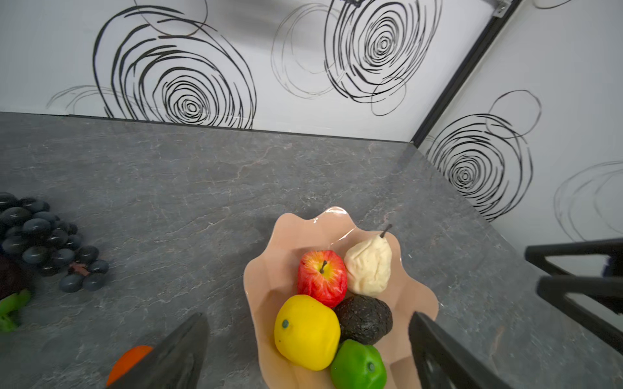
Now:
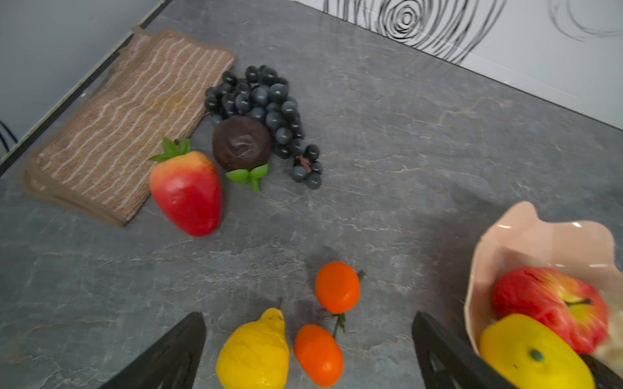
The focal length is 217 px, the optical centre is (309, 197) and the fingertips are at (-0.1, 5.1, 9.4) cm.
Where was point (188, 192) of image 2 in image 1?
out of view
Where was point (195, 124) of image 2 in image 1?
out of view
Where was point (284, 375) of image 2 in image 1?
out of view
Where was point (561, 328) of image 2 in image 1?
[321, 289]
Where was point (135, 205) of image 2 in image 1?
out of view
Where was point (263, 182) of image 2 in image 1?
[26, 313]
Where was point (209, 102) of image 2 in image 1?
out of view
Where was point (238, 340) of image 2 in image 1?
out of view
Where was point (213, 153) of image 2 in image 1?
out of view
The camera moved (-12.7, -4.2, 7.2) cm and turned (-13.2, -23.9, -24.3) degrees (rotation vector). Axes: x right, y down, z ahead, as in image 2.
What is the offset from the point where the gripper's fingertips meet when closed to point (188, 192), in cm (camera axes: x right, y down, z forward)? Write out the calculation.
In image 1: out of view, so can't triangulate
Depth by eye ≈ 19.2 cm
Right of the camera = (x - centre x) · depth / focal length = (188 - 309) · 19.2 / 217 = -10.7 cm
Down from the camera = (y - centre y) · depth / focal length = (192 - 197) · 19.2 / 217 = -0.4 cm
Offset = (right, down, depth) - fingertips = (-10.7, -0.4, 19.2) - (-0.1, 5.1, 9.4) = (-10.6, -5.5, 9.8) cm
Is that point where the fingertips would close? no
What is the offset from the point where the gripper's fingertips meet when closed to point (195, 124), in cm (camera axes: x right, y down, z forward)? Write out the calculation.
In image 1: out of view, so can't triangulate
Depth by eye ≈ 26.1 cm
Right of the camera ≈ -13.7 cm
Down from the camera ≈ -8.3 cm
Offset = (right, down, depth) - fingertips = (-13.7, -8.3, 26.1) - (-0.1, 5.1, 9.4) = (-13.6, -13.4, 16.7) cm
Is that point where the fingertips would close? no
